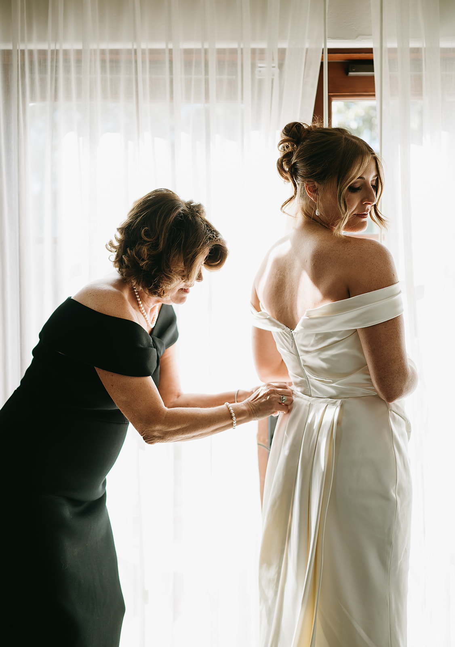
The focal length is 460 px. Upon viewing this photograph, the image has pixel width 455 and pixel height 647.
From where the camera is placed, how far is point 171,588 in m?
1.79

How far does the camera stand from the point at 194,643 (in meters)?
1.81

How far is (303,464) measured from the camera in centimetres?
127

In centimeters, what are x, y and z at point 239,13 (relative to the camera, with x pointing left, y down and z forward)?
(-4, -113, 166)

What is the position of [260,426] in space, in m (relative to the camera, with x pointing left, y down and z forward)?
(-0.13, 0.41, 1.80)

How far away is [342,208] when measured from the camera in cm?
116

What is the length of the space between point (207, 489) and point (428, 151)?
1.52m

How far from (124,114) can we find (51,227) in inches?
20.3

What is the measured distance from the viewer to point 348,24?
5.67ft

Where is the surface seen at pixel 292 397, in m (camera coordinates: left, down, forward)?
(-0.20, 0.22, 1.38)

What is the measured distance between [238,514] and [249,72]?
65.2 inches

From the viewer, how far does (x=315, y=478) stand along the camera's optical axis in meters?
1.23

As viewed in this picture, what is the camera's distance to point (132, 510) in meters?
1.78

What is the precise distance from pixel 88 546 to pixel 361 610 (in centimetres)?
77

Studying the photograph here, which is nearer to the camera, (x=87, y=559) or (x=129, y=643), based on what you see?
(x=87, y=559)

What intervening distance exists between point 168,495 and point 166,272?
969 millimetres

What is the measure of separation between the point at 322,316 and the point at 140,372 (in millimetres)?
492

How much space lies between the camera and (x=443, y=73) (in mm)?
1708

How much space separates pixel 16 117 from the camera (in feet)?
5.72

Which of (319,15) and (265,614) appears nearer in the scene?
(265,614)
